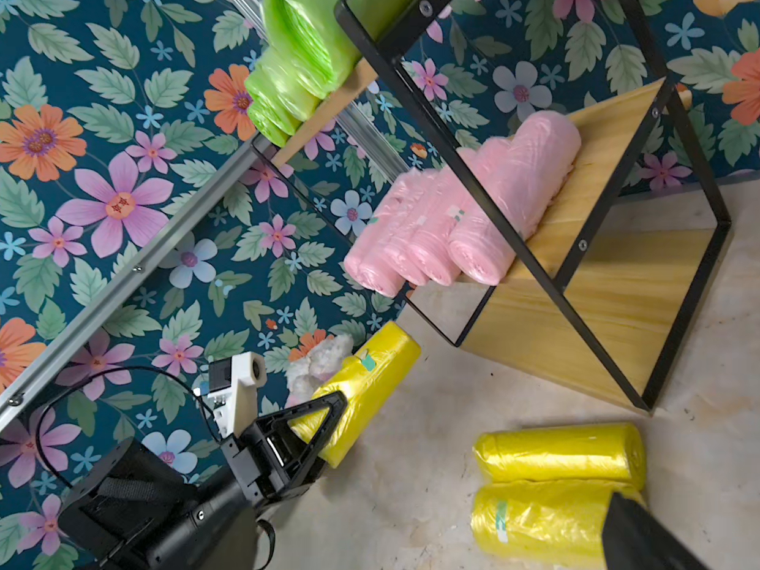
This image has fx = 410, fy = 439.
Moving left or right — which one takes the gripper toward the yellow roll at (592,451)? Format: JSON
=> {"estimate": "right"}
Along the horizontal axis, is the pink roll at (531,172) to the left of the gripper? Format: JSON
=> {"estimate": false}
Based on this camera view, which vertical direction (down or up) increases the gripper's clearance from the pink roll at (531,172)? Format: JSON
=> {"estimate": "down"}
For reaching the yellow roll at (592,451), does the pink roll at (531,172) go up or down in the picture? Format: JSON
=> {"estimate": "down"}
